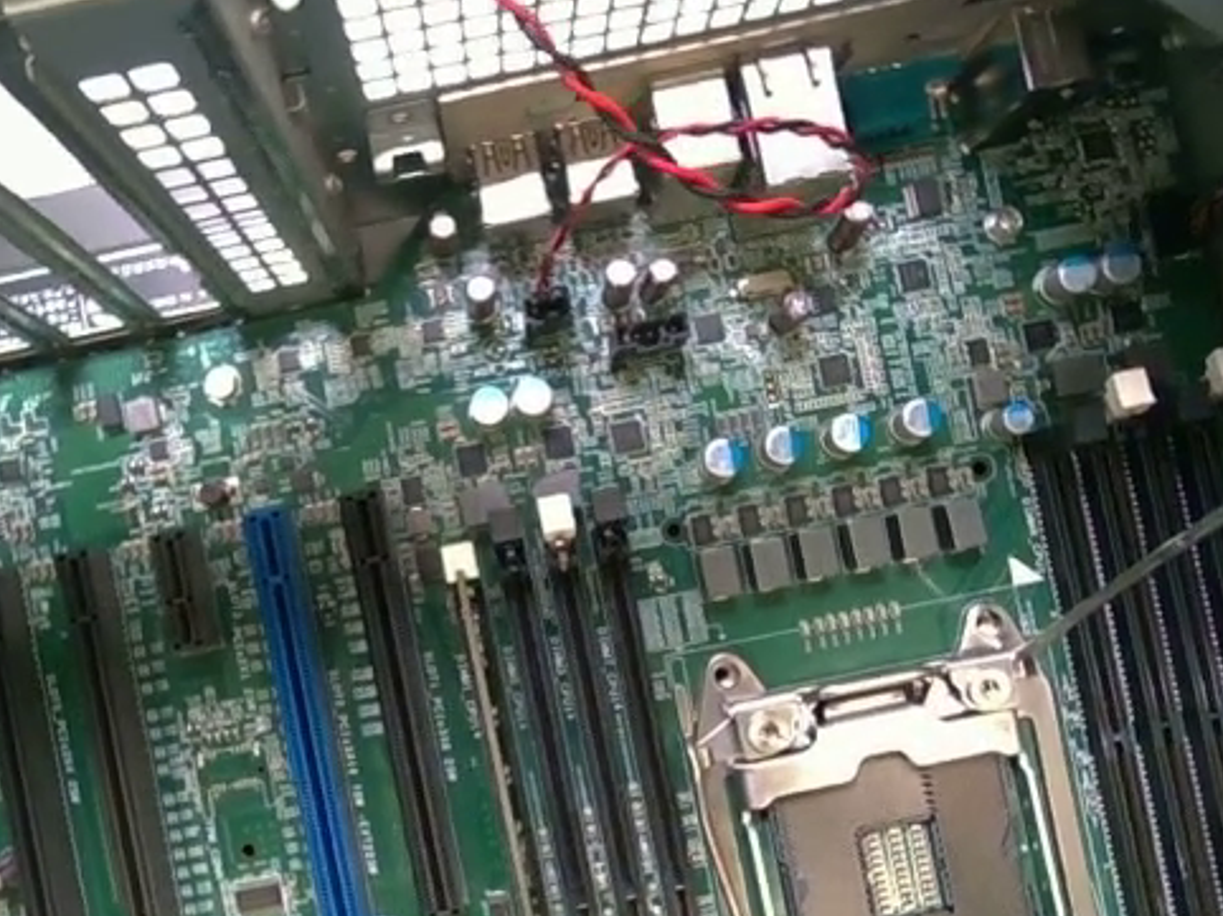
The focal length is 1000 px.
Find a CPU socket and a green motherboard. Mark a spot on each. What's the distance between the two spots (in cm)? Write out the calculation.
CPU socket: pixel (891, 818), depth ≈ 20.8 cm
Green motherboard: pixel (85, 458), depth ≈ 21.7 cm
Offset in the image plane ≈ 18.9 cm
Depth offset = 21.7 - 20.8 = 0.9 cm
Total distance = sqrt(offset in the image plane^2 + depth offset^2) = sqrt(18.9^2 + 0.9^2) = 18.9 cm
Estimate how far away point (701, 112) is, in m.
0.187
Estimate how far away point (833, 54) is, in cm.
19.0
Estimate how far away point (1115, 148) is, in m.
0.213
